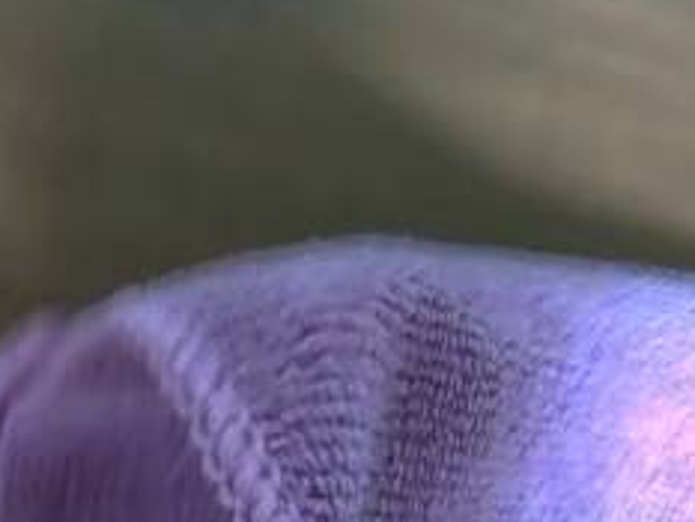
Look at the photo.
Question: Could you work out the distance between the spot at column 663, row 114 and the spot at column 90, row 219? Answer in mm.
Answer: approximately 123 millimetres

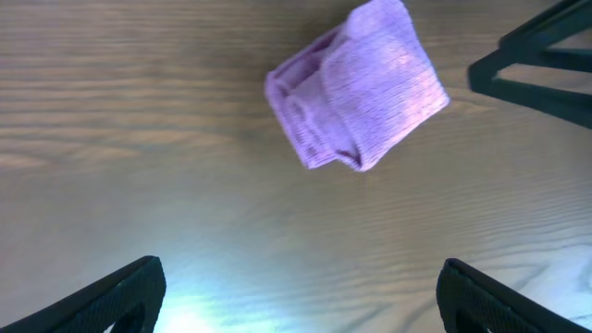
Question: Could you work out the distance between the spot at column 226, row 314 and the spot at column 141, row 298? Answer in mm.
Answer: approximately 208 millimetres

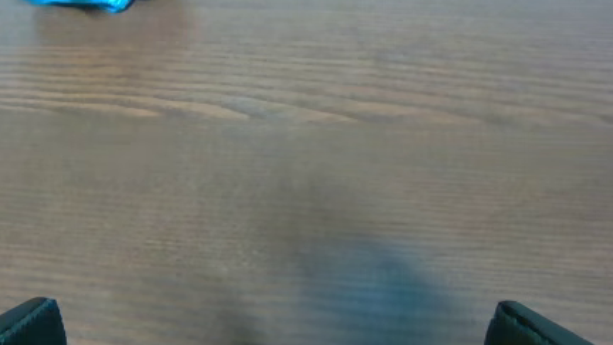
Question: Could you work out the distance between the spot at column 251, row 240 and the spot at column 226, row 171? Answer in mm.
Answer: approximately 53 millimetres

